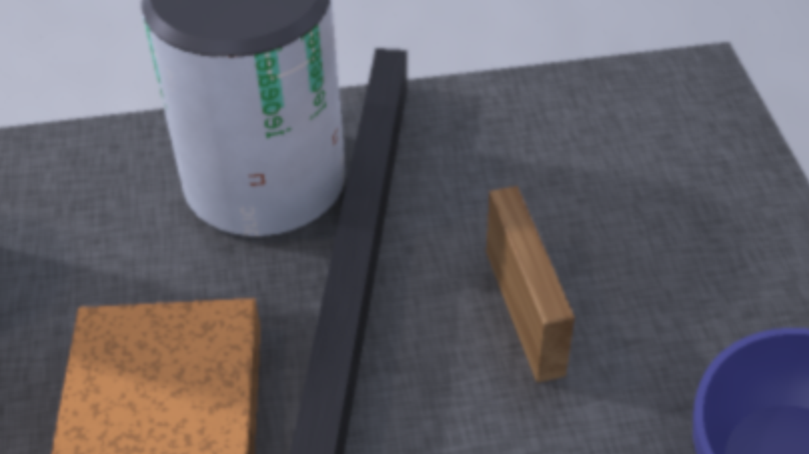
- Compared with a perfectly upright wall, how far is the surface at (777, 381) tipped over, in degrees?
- Around 36 deg
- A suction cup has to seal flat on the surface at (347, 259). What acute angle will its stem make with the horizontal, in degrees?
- Around 90 deg
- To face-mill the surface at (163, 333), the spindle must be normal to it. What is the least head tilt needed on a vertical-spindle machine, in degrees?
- Around 0 deg
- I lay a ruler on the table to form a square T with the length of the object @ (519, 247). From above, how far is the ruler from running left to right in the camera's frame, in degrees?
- Around 13 deg
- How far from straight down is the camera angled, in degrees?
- Around 42 deg
